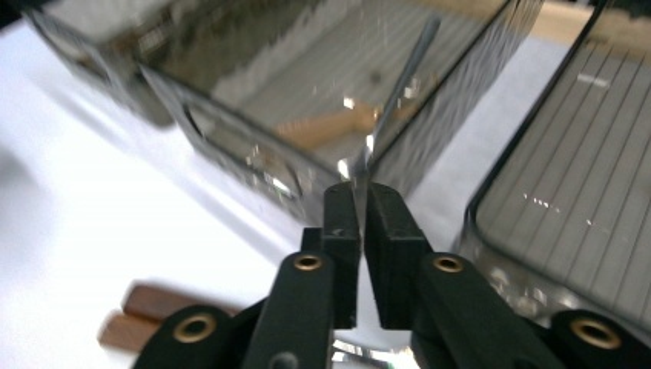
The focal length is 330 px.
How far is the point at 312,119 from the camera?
0.788ft

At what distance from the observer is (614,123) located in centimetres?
21.1

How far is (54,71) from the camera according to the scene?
1.053ft

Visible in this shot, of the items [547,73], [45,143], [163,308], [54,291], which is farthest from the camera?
[45,143]

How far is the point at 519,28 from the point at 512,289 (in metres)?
0.208

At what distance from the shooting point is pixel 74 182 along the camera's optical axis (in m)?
0.237

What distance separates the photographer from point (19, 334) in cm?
18.0

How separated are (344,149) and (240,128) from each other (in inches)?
3.56

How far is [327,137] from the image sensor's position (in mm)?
229

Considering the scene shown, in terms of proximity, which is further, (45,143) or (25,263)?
(45,143)

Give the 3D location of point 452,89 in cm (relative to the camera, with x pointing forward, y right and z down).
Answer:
(16.0, 6.1, -4.5)

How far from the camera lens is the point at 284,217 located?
200 mm

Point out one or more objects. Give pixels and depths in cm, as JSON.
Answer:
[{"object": "handles", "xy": [145, 315], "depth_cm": 16.7}, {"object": "thin metal blade", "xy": [399, 85], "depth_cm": 24.8}]

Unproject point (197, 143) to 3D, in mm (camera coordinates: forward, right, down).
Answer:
(221, -85, -27)

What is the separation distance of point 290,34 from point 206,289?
21.2 centimetres

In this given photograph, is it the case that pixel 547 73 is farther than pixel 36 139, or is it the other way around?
pixel 36 139

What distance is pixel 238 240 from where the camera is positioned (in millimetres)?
195

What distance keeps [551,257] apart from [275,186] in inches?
5.80
